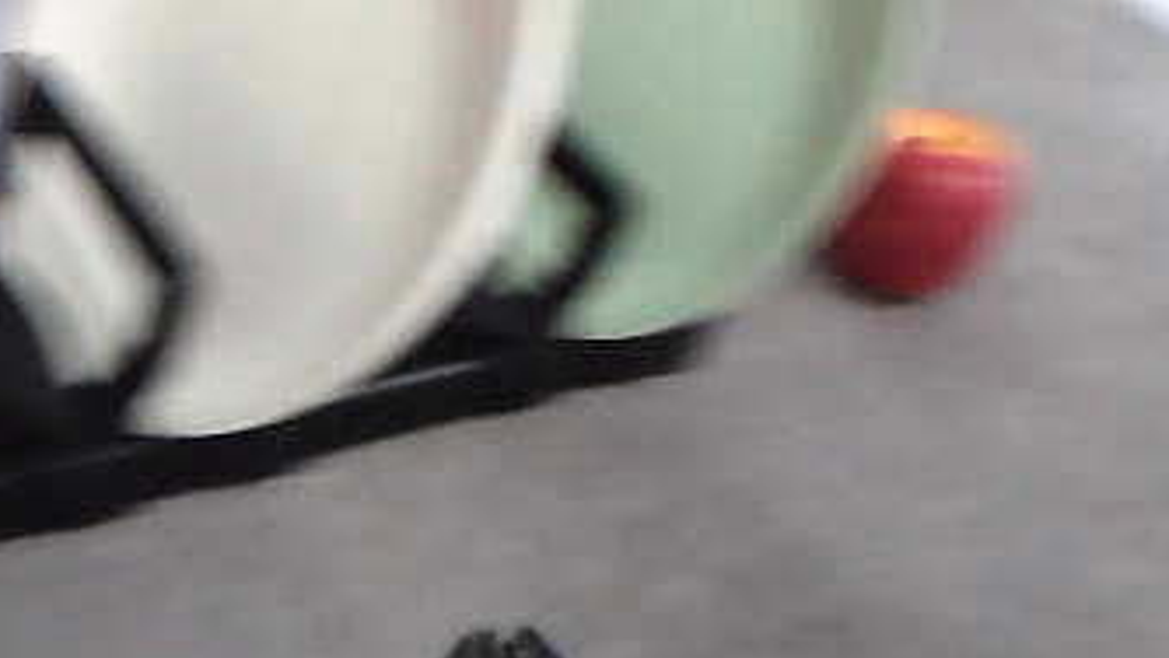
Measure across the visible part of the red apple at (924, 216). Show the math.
Real size: about 7.7 cm
Edges: (888, 296), (970, 118)
Apparent size = sqrt((970 - 888)^2 + (296 - 118)^2) = 196 px
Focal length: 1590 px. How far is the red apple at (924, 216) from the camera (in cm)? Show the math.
Distance = focal length * real size / apparent size = 1590 * 7.7 / 196 = 62.5 cm
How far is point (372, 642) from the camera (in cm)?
42.5
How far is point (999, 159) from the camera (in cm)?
63.0
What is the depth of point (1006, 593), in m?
0.52
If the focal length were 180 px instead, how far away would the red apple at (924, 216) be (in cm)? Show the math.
Distance = focal length * real size / apparent size = 180 * 7.7 / 196 = 7.1 cm
